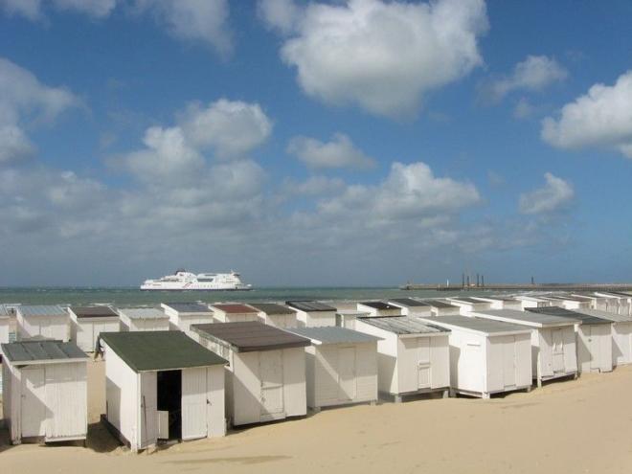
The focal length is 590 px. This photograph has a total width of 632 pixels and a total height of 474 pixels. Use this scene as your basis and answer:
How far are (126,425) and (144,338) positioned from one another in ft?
8.93

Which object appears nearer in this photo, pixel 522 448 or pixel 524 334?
pixel 522 448

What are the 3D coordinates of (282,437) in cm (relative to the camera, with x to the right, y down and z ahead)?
(-79, 464, 1375)

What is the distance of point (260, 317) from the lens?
29516 mm

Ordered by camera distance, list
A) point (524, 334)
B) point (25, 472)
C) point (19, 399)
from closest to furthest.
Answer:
point (25, 472) → point (19, 399) → point (524, 334)

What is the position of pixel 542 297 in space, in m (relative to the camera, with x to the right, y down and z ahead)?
(14.35, 3.82, 37.59)

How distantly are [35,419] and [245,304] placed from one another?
1827cm

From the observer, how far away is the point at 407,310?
3238 centimetres

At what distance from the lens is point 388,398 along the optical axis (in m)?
18.1

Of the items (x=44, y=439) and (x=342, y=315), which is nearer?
(x=44, y=439)

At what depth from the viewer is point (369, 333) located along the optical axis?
1922 cm

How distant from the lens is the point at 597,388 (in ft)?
63.1

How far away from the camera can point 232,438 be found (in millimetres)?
13898

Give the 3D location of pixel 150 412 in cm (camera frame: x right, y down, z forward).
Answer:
(-367, 389, 1318)

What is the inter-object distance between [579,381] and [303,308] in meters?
14.2

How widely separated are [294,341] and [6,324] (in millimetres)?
15776

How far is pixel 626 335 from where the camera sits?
25109 mm

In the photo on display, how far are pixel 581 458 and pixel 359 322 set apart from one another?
923 centimetres

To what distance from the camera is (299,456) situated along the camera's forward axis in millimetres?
12055

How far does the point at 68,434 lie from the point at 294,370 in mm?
5575

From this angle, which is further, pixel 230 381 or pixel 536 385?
pixel 536 385

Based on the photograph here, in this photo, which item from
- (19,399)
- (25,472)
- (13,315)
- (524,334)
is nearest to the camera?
(25,472)

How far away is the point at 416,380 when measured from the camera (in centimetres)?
1806
